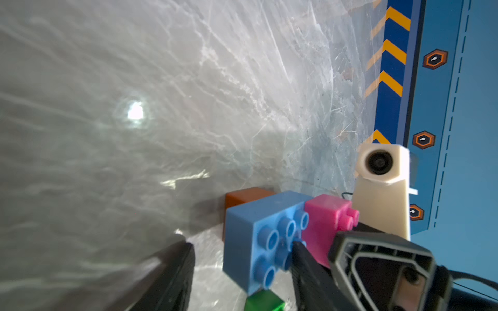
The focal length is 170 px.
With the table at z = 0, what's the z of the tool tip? To bring its tips level with the table, the hand must descend 24 mm.
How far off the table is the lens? The camera is 83 mm above the table.
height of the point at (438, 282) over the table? The point at (438, 282) is 106 mm above the table.
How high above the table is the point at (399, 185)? Relative to the table, the height of the point at (399, 185) is 80 mm.
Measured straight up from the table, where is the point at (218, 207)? Relative to the table, the height of the point at (218, 207) is 0 mm.
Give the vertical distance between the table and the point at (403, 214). Measured up from the table, the point at (403, 214) is at 85 mm.
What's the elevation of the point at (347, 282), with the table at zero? Measured up from the table, the point at (347, 282) is at 67 mm.
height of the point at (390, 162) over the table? The point at (390, 162) is 72 mm above the table.
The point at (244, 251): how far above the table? The point at (244, 251) is 33 mm above the table.
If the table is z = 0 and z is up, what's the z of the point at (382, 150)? The point at (382, 150) is 65 mm above the table.
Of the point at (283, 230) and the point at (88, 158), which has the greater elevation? The one that's higher is the point at (283, 230).
